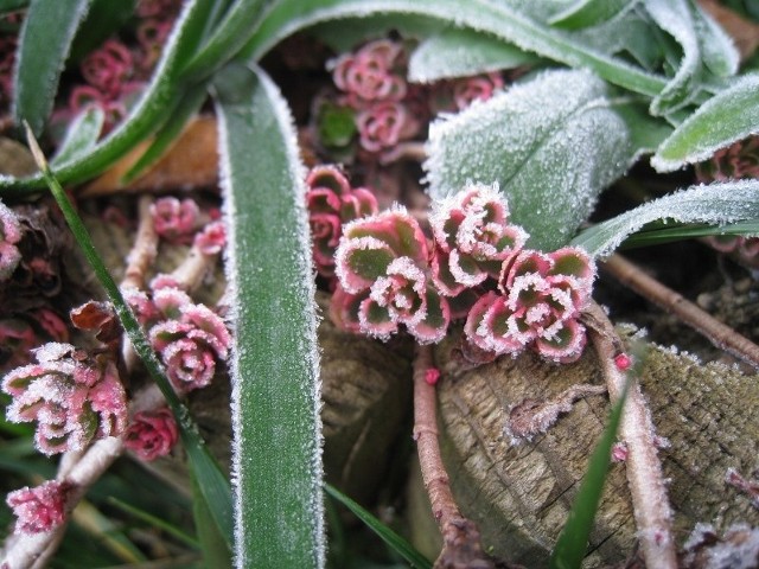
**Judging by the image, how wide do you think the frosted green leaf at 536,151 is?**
Roughly 2.6cm.

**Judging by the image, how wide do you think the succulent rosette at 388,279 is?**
Roughly 2.0cm.

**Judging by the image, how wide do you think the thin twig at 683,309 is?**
Roughly 0.3cm.

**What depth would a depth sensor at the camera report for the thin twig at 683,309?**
Roughly 17.7cm.

